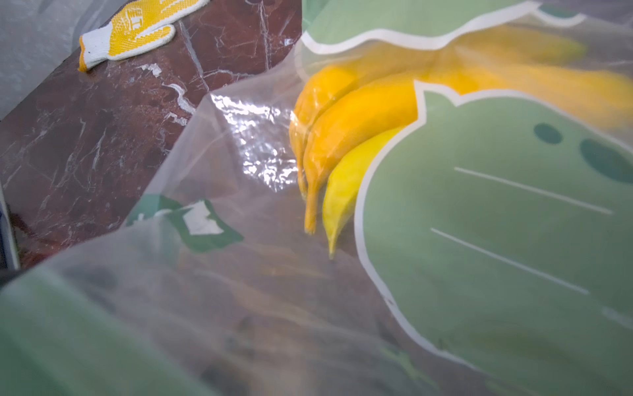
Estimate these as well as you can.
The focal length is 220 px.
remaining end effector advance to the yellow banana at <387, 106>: 0.060 meters
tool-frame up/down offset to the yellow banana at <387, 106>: up by 0.077 meters
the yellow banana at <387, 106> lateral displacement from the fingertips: right by 0.039 meters
